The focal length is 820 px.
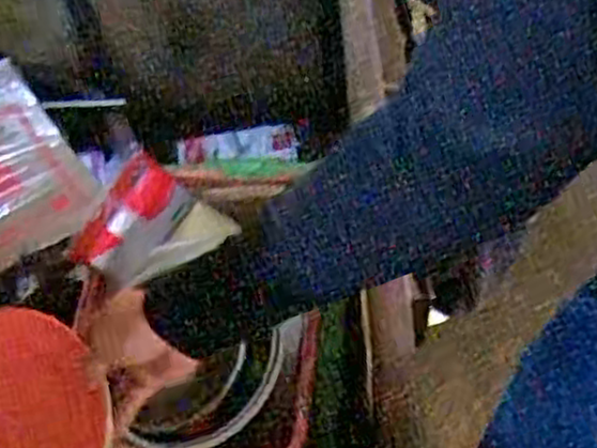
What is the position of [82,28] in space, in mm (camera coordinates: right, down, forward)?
(-352, -319, 1322)

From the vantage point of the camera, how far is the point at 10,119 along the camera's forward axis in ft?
4.164

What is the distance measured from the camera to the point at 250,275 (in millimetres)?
1010

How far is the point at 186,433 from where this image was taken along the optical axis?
92.1 centimetres

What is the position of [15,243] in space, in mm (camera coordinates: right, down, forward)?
(-398, 27, 1149)

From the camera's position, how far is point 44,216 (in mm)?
1189

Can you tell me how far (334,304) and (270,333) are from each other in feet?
0.278

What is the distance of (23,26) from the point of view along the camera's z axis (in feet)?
4.288

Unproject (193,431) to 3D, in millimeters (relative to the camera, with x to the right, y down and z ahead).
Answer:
(-118, 232, 922)

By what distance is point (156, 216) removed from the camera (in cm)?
107.7

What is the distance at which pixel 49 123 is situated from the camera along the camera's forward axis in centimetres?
128.6

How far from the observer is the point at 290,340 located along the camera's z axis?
0.941 metres

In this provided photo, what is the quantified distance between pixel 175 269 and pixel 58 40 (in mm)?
530

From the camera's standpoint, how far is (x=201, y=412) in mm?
927

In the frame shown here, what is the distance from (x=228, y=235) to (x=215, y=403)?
0.227m

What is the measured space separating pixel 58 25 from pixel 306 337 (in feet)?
2.329

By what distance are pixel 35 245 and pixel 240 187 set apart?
302 mm

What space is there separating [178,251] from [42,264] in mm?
174
